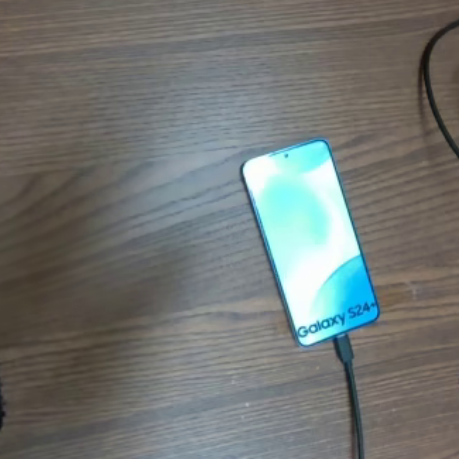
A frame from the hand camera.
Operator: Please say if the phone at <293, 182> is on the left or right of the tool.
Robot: right
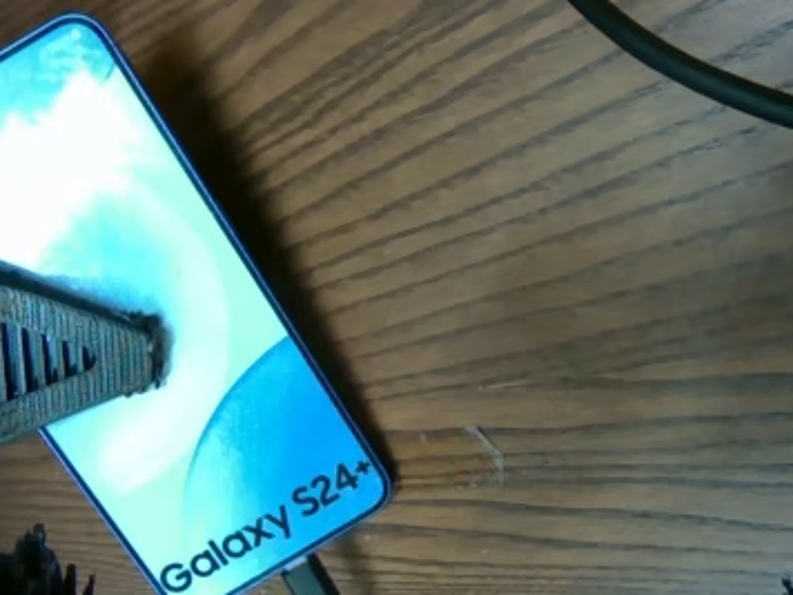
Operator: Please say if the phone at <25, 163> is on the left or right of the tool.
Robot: left
